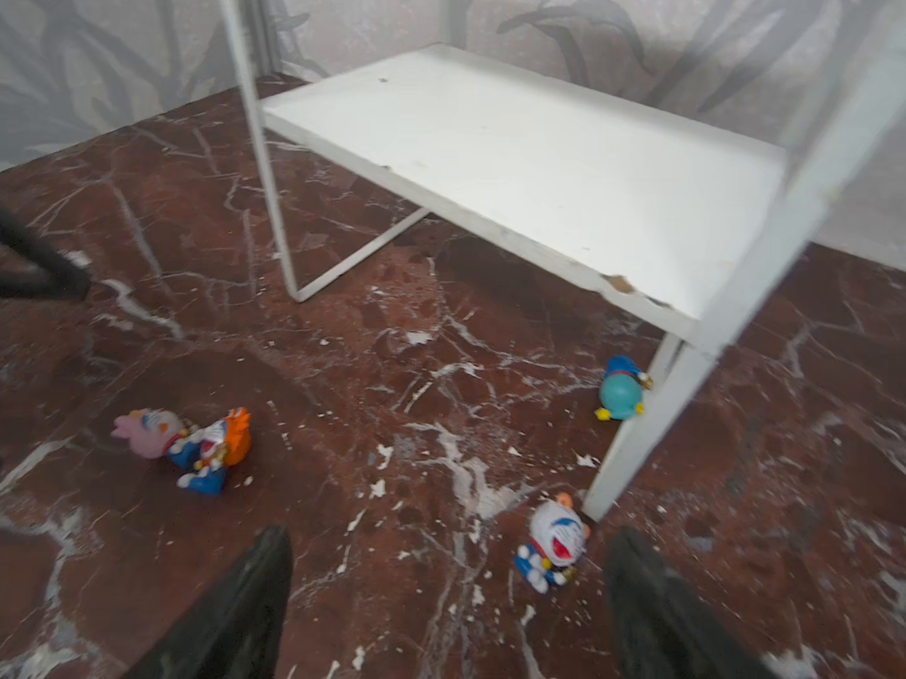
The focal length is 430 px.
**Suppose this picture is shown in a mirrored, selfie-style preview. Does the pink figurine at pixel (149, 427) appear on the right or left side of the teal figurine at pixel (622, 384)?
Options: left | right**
right

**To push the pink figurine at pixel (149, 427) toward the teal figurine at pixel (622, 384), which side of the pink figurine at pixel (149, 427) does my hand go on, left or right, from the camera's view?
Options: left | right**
left

